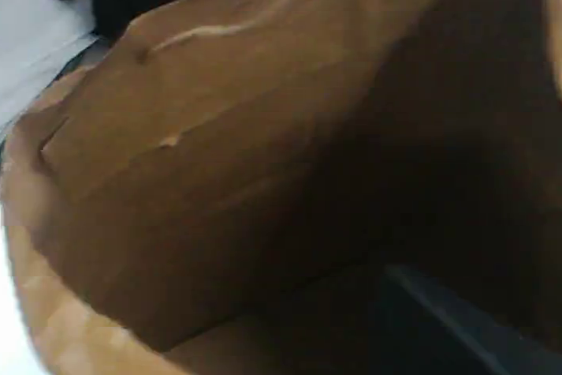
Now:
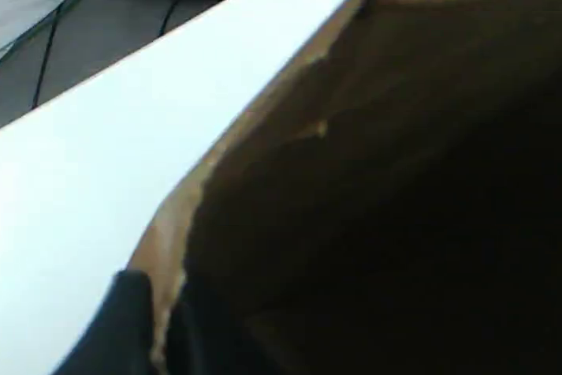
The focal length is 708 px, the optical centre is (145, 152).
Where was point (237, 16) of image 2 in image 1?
hidden
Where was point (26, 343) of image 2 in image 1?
[31, 369]
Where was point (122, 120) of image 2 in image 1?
hidden
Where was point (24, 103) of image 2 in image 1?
hidden
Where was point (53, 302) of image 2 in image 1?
hidden
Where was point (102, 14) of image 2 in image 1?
hidden
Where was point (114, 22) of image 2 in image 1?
hidden
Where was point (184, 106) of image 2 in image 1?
hidden
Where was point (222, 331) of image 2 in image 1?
on the gripper
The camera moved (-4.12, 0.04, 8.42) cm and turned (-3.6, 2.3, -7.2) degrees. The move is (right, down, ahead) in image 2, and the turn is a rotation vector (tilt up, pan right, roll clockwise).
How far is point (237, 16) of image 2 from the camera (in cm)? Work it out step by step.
Match in image 1: hidden, so can't triangulate
Estimated depth ~ 40.6 cm
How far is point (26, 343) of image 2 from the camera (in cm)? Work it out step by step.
Match in image 1: (31, 369)
Lens distortion: small
Without the rotation = (31, 369) rotated by (3.6, -2.3, 7.2) degrees = (-20, 305)
Parallax in x = -20 - 26 = -46 px
Pixels from centre = -20 - 145 = -165 px
Depth = (focal length * move right - pixels from centre * move ahead) / parallax = (708 * (-4.12) - (-165) * 8.42) / (-46) = (-2916.96 - (-1389.3)) / (-46) = -1527.66 / (-46) = 33.2 cm
